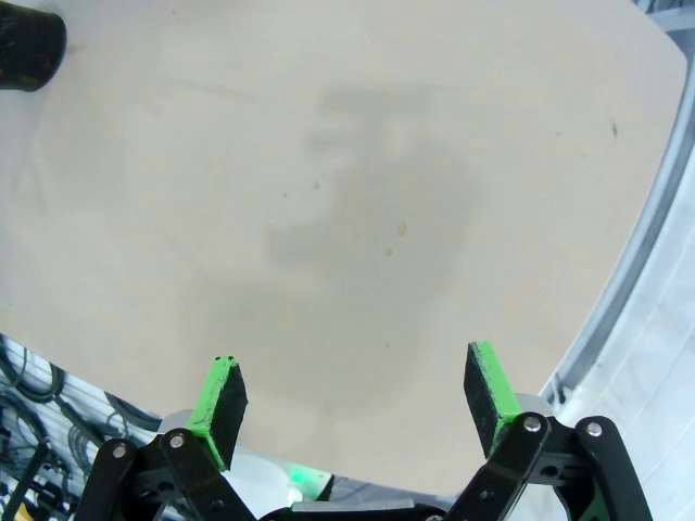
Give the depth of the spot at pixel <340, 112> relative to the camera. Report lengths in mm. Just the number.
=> 289
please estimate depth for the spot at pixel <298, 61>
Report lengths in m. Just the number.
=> 0.273
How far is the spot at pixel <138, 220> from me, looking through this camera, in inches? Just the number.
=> 12.2
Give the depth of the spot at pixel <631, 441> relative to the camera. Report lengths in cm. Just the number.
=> 94.4
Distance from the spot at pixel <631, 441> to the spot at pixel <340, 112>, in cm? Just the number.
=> 130.6
